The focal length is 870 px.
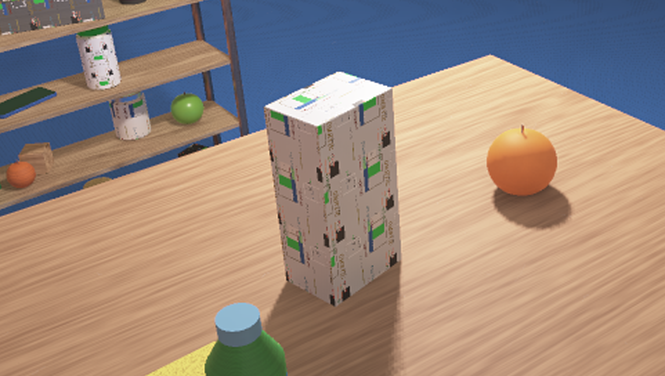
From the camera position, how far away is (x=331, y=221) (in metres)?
0.759

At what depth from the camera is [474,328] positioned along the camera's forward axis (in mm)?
759

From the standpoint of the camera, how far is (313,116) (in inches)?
28.53

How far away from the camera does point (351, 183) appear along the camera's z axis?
763 millimetres

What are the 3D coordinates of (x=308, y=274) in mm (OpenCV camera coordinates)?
(-21, 79, 810)

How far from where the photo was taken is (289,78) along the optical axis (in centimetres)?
285.1

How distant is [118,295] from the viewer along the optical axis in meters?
0.849

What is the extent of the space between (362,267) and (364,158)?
111 millimetres

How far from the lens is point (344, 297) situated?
0.807 meters

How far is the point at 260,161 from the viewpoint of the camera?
1055mm

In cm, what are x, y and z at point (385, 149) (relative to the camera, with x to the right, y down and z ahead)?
(4.7, -3.4, 78.2)

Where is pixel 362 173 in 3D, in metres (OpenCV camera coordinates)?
(0.027, -0.013, 0.770)

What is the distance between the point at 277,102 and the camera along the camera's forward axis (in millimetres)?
754

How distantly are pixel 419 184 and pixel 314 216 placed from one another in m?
0.242
